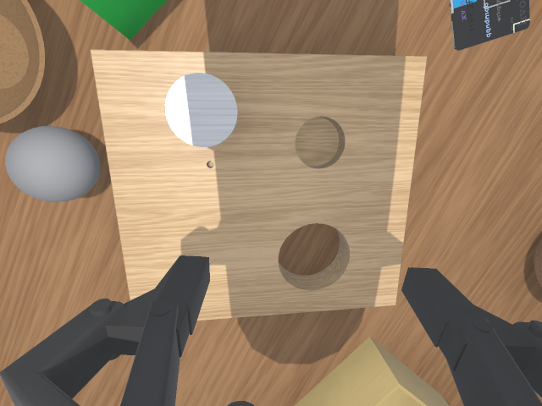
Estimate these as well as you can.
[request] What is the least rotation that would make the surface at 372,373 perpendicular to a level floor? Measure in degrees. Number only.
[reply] 0
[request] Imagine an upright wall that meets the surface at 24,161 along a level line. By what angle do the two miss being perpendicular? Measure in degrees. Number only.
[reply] 12
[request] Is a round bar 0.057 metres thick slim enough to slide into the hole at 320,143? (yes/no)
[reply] no
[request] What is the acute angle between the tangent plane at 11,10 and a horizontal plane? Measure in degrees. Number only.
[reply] 46
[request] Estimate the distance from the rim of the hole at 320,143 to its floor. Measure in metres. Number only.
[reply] 0.011
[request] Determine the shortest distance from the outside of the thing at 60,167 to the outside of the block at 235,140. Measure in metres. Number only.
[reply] 0.006
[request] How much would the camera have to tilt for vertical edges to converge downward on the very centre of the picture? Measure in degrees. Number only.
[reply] 16
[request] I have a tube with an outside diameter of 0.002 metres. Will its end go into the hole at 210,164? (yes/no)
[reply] yes
